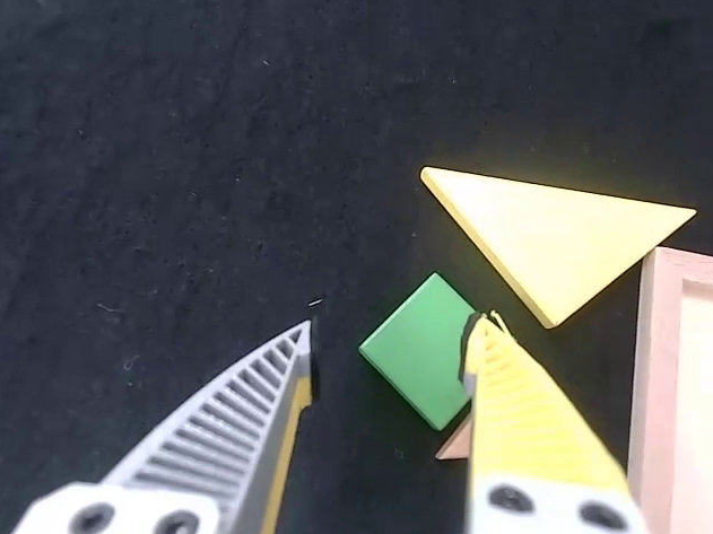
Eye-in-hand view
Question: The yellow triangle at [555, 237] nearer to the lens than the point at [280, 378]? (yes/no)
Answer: No.

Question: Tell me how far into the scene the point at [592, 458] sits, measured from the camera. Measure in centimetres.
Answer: 8.7 cm.

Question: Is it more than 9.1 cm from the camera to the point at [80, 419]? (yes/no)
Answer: Yes.

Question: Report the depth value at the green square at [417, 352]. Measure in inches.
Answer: 6.3 in.

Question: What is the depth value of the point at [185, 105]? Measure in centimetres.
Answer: 18.2 cm.

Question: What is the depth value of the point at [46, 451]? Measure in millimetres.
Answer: 153 mm.

